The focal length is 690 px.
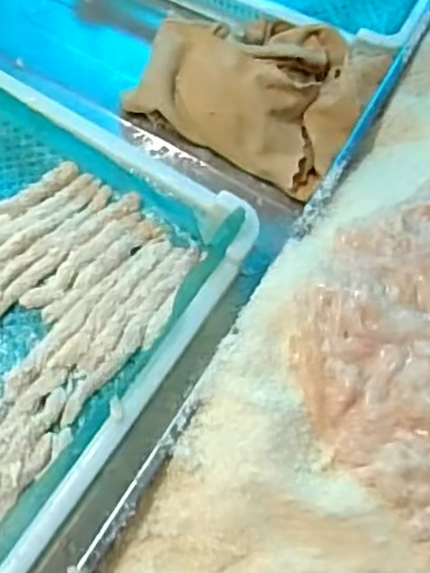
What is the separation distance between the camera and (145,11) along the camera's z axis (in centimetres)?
75.8

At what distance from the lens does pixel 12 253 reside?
1.900 ft

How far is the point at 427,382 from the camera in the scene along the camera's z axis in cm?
48.0

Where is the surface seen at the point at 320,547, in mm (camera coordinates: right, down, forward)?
(65, 164, 458)

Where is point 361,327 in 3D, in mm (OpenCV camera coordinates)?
(99, 27, 492)

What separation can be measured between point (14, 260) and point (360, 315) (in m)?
0.288

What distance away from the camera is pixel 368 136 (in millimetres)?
604

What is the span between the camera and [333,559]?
457 mm

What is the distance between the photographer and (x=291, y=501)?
18.05 inches

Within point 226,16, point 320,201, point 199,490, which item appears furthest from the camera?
point 226,16

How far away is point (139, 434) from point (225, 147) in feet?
0.897

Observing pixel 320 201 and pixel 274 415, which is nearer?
pixel 274 415

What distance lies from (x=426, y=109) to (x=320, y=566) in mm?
393

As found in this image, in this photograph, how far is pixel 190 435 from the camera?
47.6 cm

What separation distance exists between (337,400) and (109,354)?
184mm

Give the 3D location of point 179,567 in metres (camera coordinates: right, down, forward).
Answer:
(-0.025, 0.182, 0.460)

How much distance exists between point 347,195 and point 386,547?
0.868ft

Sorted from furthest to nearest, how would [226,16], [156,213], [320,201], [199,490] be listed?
[226,16]
[156,213]
[320,201]
[199,490]

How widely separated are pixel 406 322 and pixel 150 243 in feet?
0.736

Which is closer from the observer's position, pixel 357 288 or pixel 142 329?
pixel 357 288

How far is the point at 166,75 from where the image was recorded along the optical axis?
65.3cm

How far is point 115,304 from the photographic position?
57.2 centimetres
